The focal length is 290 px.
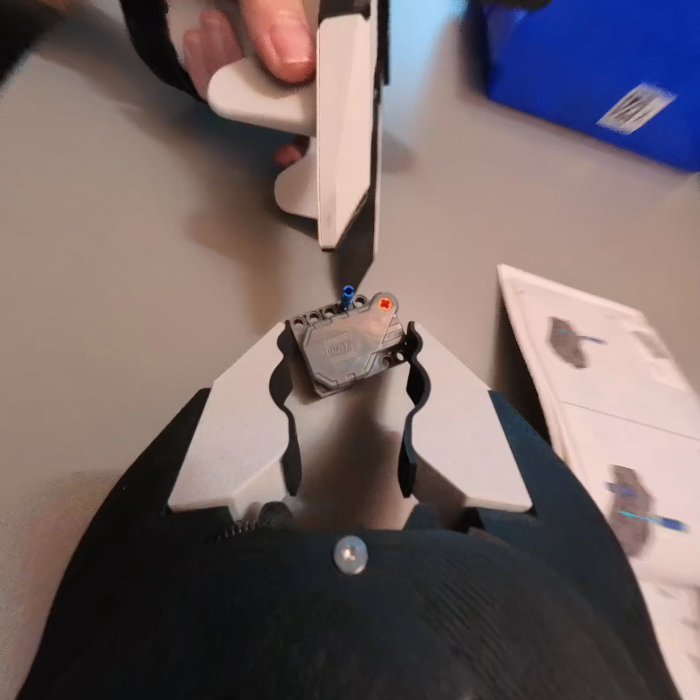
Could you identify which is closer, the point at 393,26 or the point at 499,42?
the point at 499,42

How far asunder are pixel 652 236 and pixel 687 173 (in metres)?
0.141

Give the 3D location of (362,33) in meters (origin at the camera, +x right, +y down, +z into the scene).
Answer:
(0.004, -0.092, 0.086)

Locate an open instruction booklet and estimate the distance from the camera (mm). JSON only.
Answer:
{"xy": [606, 379], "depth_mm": 170}

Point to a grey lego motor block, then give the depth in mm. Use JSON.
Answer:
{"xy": [349, 349], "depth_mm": 129}

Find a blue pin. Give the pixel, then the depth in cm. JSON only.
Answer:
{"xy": [347, 295], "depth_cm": 12.5}

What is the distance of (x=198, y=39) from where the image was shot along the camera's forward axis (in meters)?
0.131

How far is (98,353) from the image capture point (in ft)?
0.423

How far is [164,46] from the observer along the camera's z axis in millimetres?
140

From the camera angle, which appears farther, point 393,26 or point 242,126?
point 393,26

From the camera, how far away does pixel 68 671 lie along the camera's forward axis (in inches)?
1.61

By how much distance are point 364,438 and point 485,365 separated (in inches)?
3.51

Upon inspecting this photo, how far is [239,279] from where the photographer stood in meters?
0.157

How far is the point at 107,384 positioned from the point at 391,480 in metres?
0.136

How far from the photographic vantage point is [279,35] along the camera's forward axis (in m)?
0.090

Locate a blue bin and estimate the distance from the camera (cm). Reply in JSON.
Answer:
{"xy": [606, 75], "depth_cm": 24.1}

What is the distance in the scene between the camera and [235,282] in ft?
0.510

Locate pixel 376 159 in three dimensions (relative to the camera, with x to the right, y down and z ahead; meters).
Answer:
(0.014, -0.100, 0.154)

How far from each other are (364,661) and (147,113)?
0.257m

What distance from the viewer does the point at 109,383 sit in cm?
12.7

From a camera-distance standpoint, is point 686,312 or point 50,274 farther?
point 686,312
